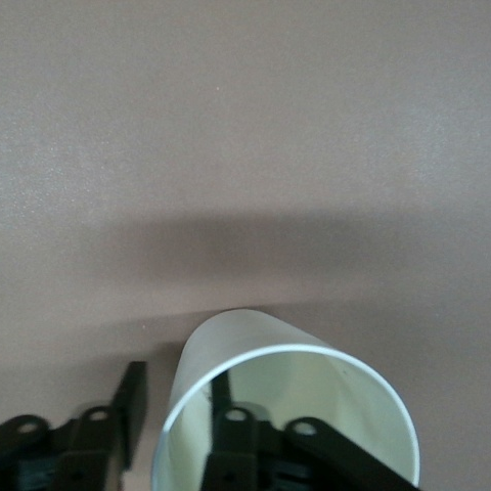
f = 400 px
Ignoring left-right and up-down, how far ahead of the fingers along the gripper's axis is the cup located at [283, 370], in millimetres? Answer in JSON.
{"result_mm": 28}
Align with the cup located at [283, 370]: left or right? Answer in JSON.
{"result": "right"}
